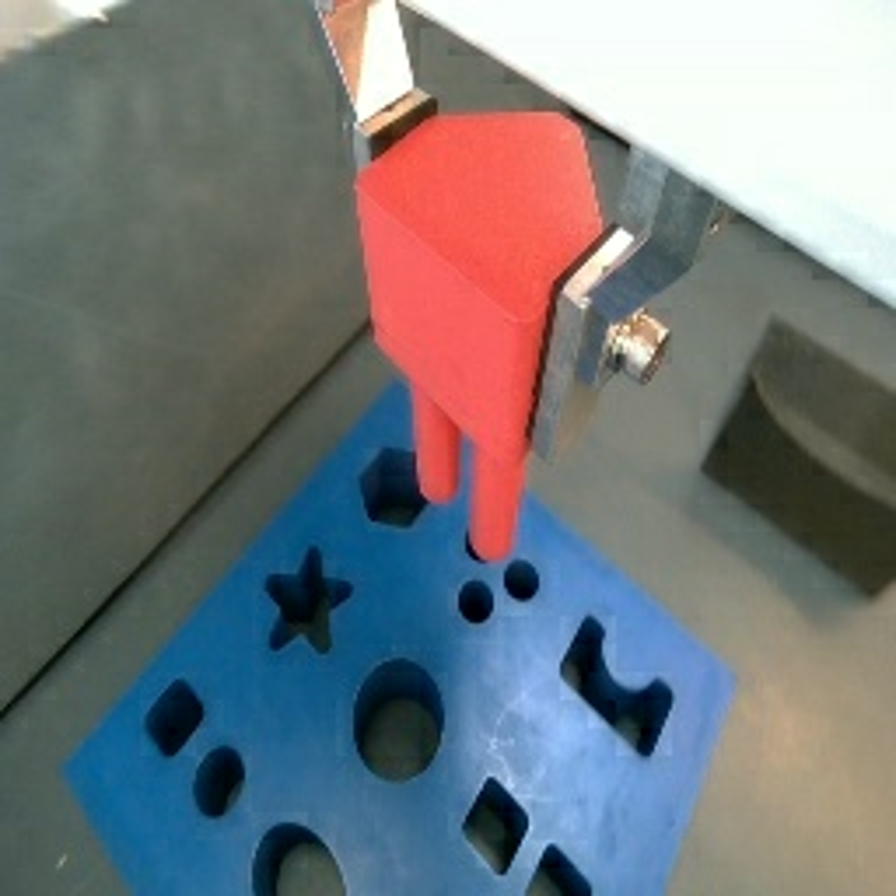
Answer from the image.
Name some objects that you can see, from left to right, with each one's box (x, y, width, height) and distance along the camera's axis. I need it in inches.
blue board with holes: [66, 385, 666, 511], 11.0 in
dark gray block: [704, 322, 192, 273], 15.6 in

